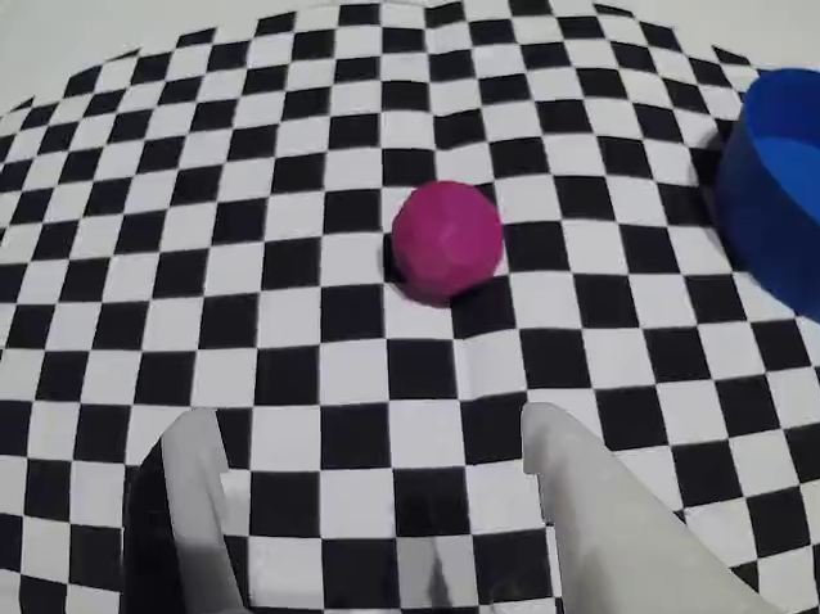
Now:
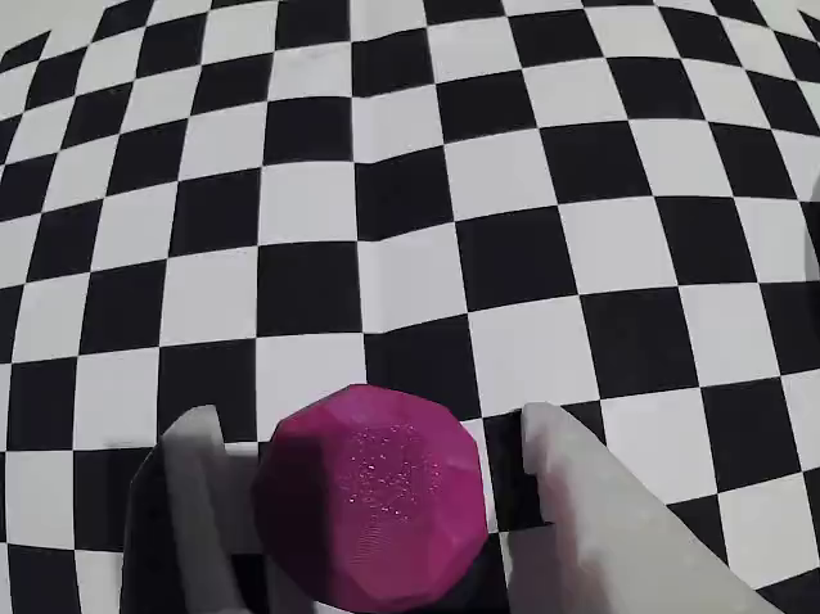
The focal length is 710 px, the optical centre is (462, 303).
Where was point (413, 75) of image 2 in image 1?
[465, 74]
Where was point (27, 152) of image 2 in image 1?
[213, 96]
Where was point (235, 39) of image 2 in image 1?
[355, 46]
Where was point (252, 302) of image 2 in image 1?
[378, 174]
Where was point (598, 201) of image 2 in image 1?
[564, 136]
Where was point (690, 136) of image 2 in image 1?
[619, 110]
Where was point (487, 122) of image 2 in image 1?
[506, 98]
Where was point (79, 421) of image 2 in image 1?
[266, 229]
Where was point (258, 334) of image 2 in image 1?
[381, 188]
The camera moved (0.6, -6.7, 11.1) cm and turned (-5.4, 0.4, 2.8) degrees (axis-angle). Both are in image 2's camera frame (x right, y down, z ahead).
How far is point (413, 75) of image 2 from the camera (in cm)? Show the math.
Match in image 1: (465, 74)
Lens distortion: too large to triangulate
Depth by eye ≈ 15.8 cm
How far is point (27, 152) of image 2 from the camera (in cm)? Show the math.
Match in image 1: (213, 96)
Lens distortion: too large to triangulate
Depth by eye ≈ 15.2 cm
